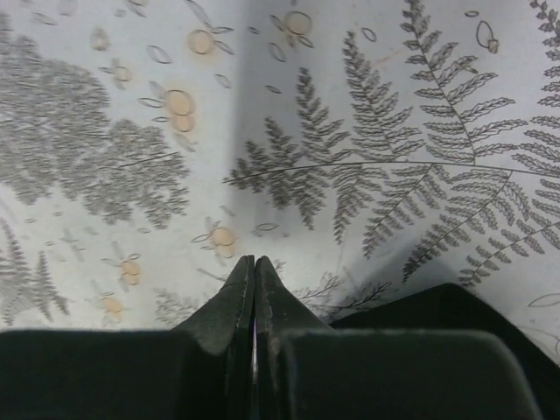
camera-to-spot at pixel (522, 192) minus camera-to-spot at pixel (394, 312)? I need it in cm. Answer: -3.4 centimetres.
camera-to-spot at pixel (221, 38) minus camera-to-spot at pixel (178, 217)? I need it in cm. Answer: -4.2 centimetres.
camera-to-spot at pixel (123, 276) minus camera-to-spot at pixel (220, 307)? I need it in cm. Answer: 10.7 centimetres.
